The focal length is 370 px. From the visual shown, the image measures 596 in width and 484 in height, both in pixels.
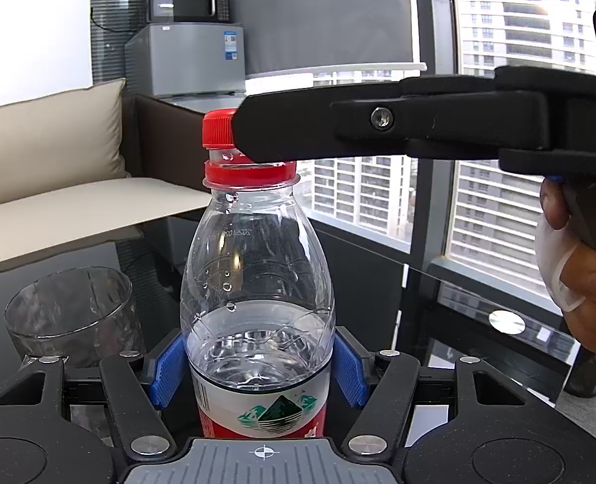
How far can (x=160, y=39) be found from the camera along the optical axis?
1365mm

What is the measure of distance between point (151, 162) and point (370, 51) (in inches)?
35.56

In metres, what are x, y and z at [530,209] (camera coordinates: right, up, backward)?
(0.773, 0.110, -1.059)

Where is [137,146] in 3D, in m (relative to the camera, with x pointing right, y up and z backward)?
(-0.644, 0.391, -1.377)

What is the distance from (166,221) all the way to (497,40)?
44.76 inches

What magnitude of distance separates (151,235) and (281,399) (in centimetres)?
48.4

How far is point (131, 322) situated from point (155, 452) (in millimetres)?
144

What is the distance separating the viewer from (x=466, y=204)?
49.29 inches

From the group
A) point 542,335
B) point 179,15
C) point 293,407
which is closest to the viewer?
point 293,407

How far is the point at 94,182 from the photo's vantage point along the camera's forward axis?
1107 millimetres

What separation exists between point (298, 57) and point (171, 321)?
1.384m

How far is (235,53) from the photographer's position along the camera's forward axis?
159.6 cm

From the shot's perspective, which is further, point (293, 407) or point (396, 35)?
point (396, 35)

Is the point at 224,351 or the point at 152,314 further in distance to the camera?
the point at 152,314

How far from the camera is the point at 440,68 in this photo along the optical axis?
1064mm

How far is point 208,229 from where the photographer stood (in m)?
0.122

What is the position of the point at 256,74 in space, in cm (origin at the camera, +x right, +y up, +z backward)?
(-18.6, 79.6, -164.5)

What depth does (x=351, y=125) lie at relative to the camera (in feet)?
0.322

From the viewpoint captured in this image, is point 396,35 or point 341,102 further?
point 396,35

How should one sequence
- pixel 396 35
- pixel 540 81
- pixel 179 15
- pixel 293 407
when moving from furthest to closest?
pixel 179 15, pixel 396 35, pixel 293 407, pixel 540 81

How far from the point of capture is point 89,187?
1052 mm

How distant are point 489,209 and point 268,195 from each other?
1273mm

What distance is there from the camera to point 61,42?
116.9 cm
